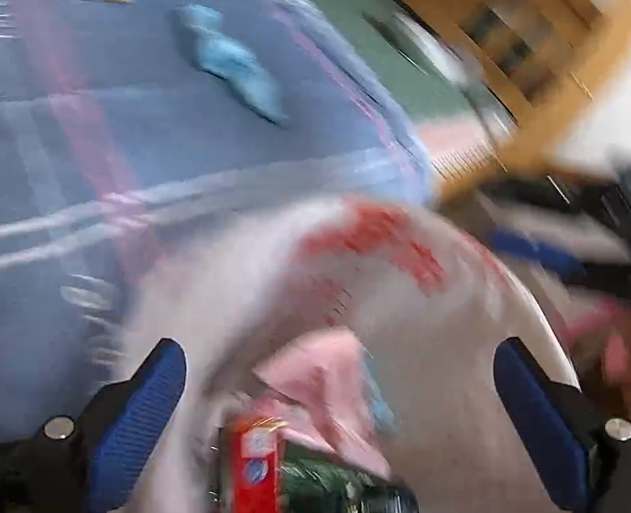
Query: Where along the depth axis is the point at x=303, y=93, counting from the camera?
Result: roughly 38.2 centimeters
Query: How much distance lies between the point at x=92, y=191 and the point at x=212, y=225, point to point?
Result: roughly 7.0 centimeters
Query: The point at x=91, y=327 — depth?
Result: roughly 15.9 centimeters
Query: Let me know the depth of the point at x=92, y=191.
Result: roughly 18.5 centimeters
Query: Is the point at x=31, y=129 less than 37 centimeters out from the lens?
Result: yes
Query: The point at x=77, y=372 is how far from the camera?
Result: roughly 14.8 centimeters
